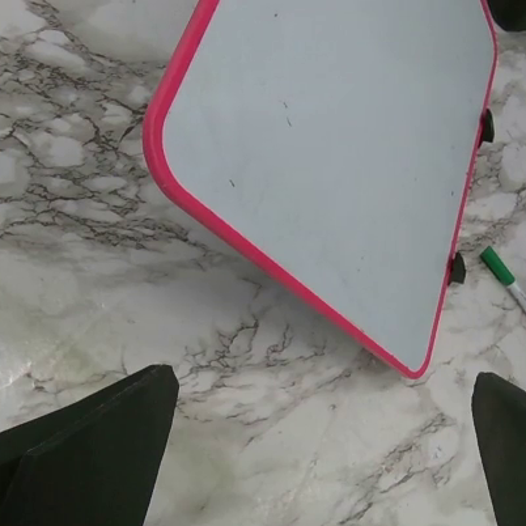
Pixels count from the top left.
jaw tip to the green cap seen at <488, 255> distance:
36.7 cm
